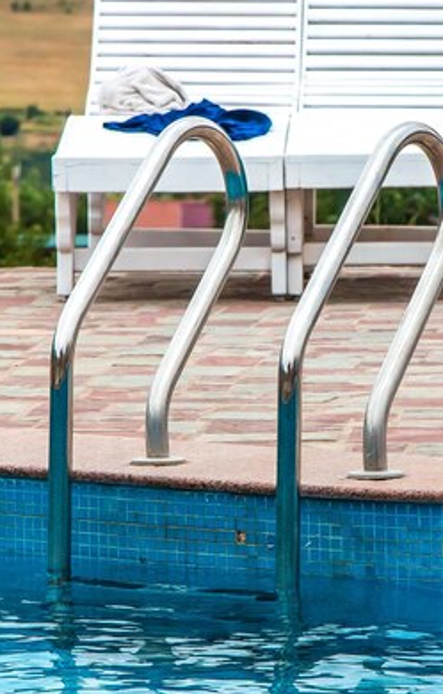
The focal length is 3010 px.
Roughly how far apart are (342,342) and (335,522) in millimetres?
3915

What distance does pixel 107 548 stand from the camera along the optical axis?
649 centimetres

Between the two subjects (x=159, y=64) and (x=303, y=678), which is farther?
(x=159, y=64)

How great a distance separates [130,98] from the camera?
11920mm

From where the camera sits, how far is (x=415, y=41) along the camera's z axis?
12.7 metres

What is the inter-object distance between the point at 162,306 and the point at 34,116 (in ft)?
124

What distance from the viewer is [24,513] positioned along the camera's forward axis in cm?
665

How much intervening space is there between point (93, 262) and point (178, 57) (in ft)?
21.1

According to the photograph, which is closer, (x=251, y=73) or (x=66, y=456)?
(x=66, y=456)

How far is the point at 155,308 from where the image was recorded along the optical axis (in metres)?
11.6

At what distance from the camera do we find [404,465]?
6.47 meters

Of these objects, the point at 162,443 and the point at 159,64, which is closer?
the point at 162,443

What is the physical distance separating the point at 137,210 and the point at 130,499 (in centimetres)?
62

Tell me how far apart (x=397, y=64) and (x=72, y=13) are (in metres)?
39.5

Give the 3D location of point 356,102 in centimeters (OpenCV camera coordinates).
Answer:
(56, -102, 1258)

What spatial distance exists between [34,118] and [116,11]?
3669 cm

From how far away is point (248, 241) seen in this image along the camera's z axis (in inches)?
490

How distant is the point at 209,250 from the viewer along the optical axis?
37.5 feet

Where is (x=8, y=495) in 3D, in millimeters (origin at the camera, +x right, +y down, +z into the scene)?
(-471, 328, 6651)

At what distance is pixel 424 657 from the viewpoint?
5.82 meters

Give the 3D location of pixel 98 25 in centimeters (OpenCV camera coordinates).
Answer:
(-52, -135, 1267)
